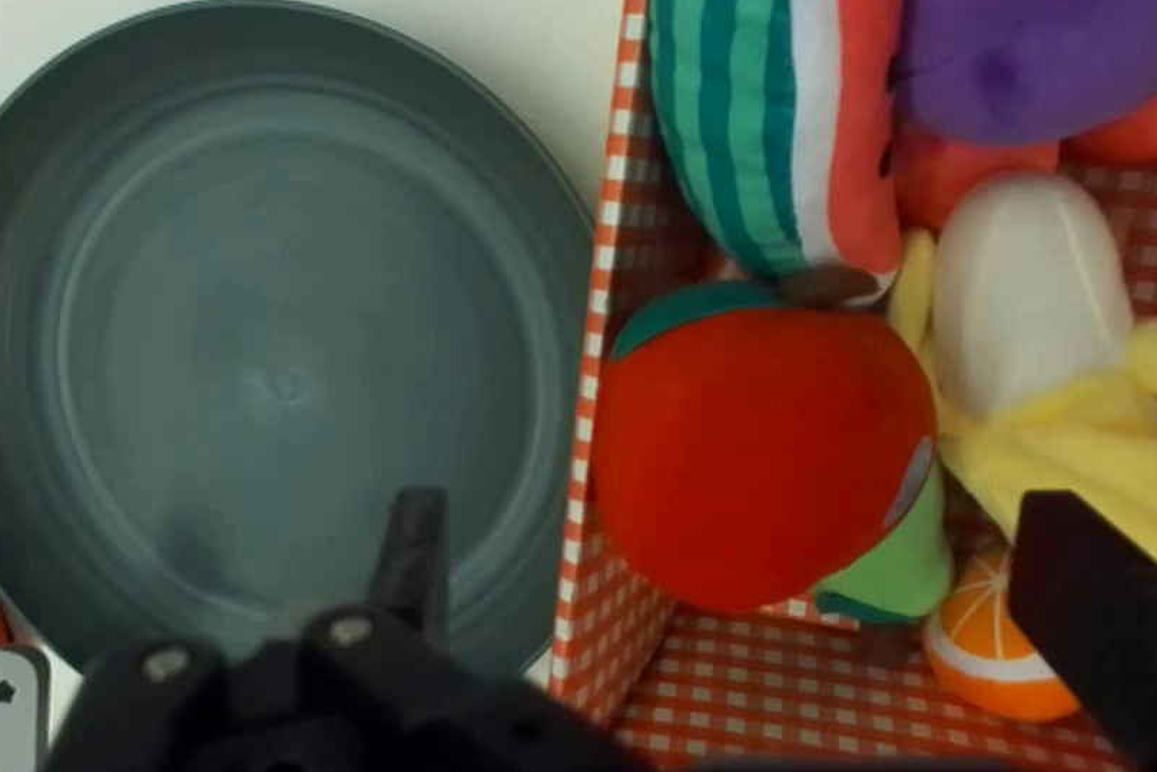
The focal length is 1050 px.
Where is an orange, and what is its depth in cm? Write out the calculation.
Location: (991, 650)
Endpoints: (955, 583), (1023, 722)
Apparent size = sqrt((1023 - 955)^2 + (722 - 583)^2) = 155 px
True size: about 4.2 cm
Distance from the camera = focal length * true size / apparent size = 1050 * 4.2 / 155 = 28.5 cm
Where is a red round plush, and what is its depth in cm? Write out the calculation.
Location: (762, 459)
Endpoints: (605, 532), (914, 358)
Apparent size = sqrt((914 - 605)^2 + (532 - 358)^2) = 355 px
True size: about 8.1 cm
Distance from the camera = focal length * true size / apparent size = 1050 * 8.1 / 355 = 24.0 cm
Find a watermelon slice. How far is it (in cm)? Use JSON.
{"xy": [769, 73], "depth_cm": 21.6}
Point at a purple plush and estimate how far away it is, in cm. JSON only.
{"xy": [1077, 7], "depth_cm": 20.5}
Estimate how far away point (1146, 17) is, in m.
0.20
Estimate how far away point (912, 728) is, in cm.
31.4
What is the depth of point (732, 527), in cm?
23.3
